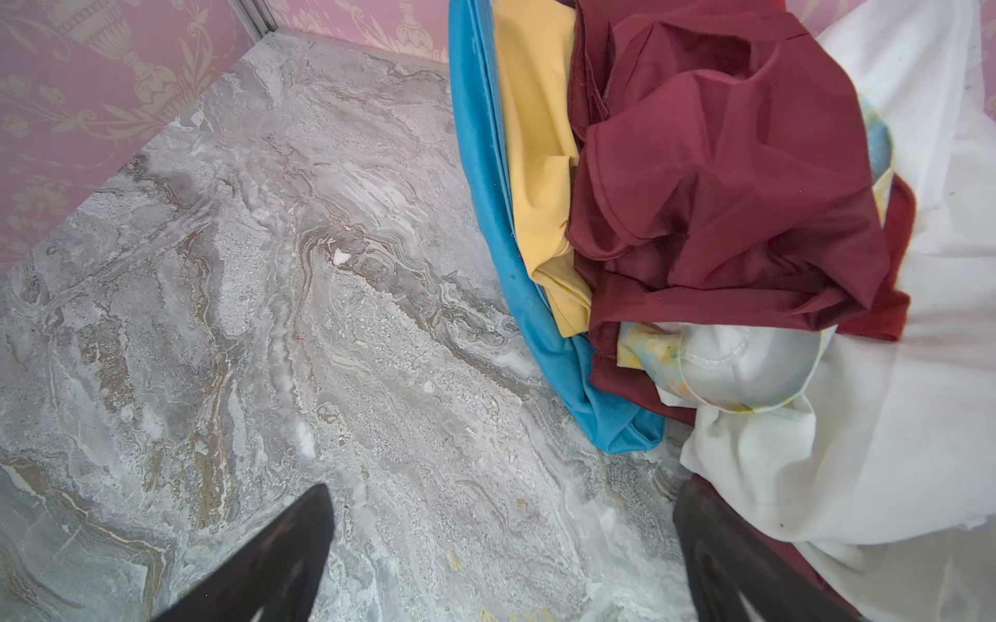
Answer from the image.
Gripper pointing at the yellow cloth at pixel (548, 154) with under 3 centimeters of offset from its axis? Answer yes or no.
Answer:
No.
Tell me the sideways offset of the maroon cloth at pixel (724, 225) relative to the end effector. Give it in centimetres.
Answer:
Right by 10.2 centimeters.
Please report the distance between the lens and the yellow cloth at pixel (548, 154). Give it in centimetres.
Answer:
19.4 centimeters.
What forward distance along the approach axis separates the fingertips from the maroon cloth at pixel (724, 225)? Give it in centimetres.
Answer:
9.1 centimeters.
